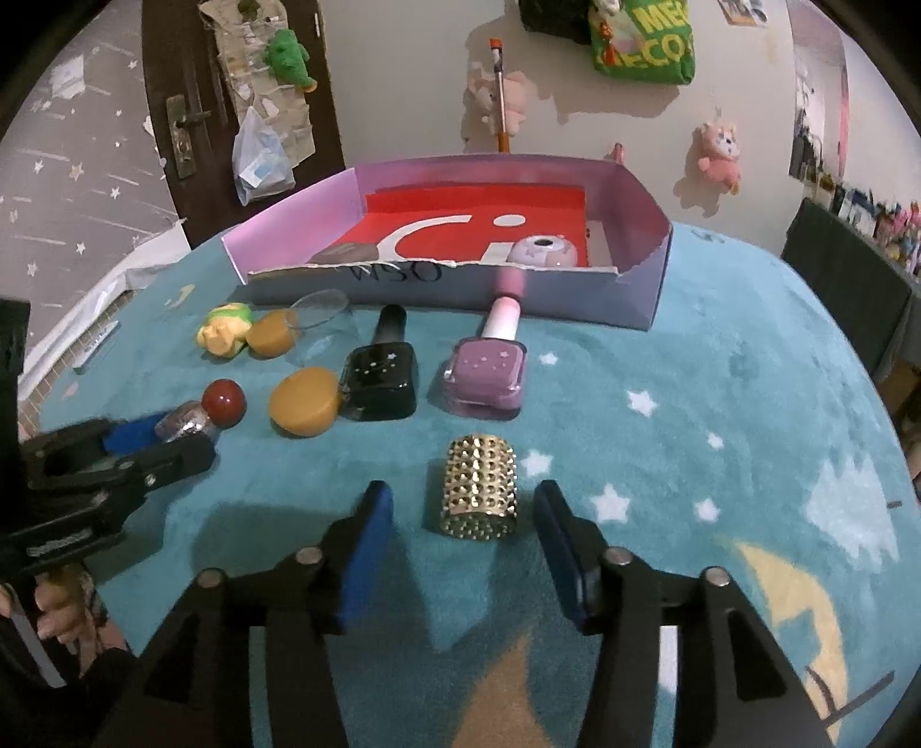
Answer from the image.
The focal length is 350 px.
Between the studded gold cylinder and the black nail polish bottle, the tinier object in reality is the studded gold cylinder.
In this shot, the vertical image direction of the studded gold cylinder with respect to the pink-walled box at (455, 216) is down.
With the black nail polish bottle as reference, camera depth of the pink-walled box at (455, 216): farther.
Relative to the pink-walled box at (455, 216), the studded gold cylinder in camera depth is closer.
Along the image's vertical axis, the black nail polish bottle is displaced from the studded gold cylinder in this direction: up.
